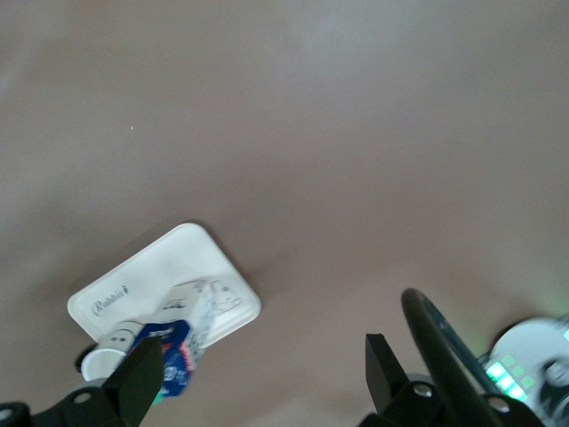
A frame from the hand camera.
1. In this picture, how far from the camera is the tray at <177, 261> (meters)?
0.602m
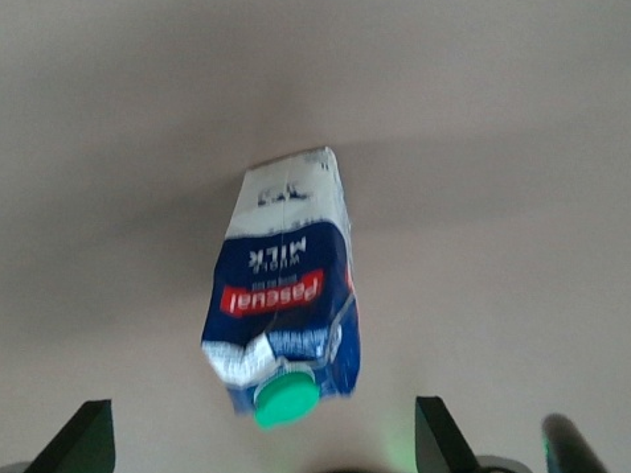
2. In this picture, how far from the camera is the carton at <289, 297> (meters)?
0.266m
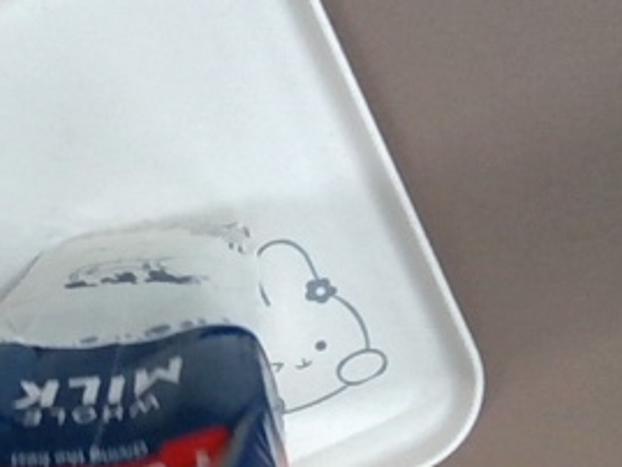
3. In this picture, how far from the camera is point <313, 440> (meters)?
0.330m
